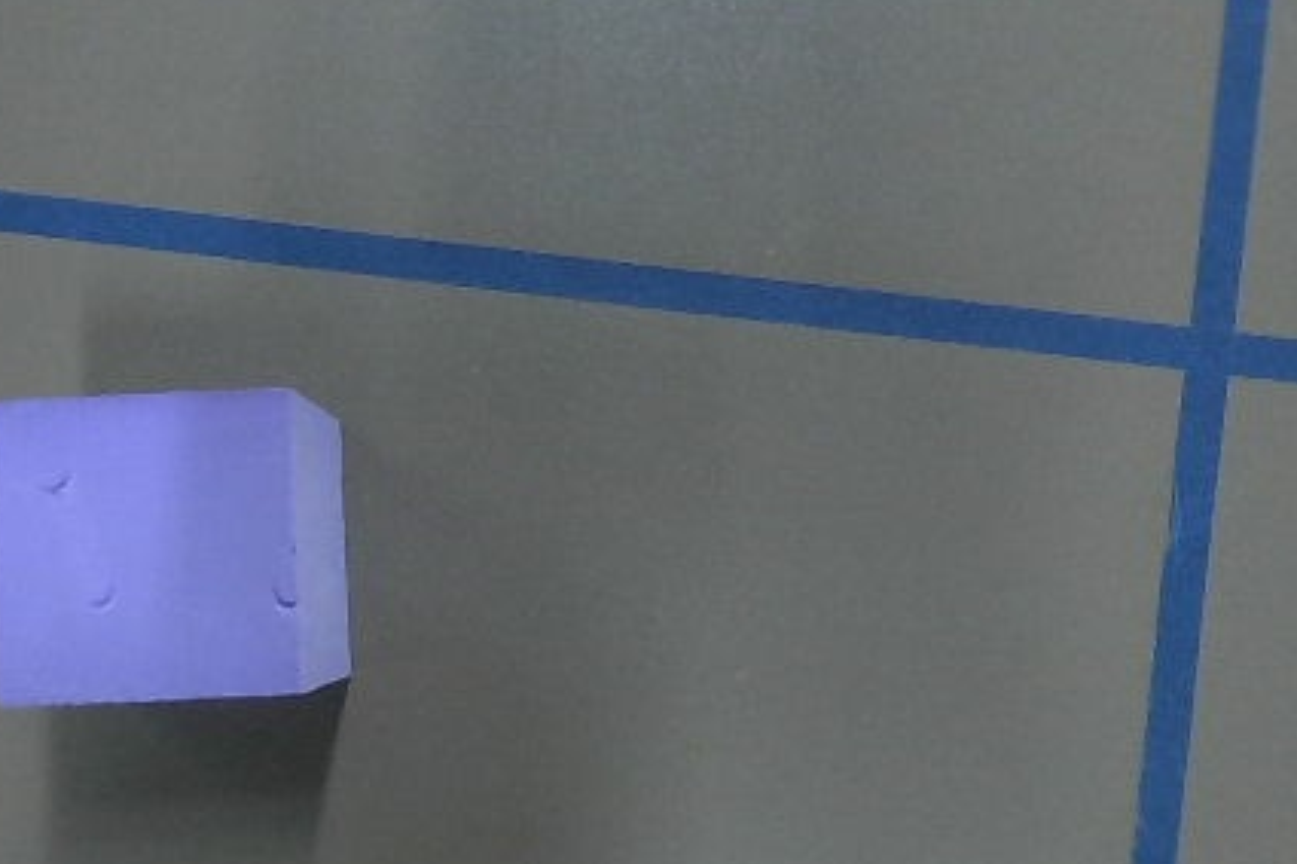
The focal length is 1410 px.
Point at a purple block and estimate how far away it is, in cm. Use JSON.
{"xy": [163, 523], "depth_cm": 27.5}
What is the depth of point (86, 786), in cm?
33.3
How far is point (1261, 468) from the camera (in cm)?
32.3
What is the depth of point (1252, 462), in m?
0.323
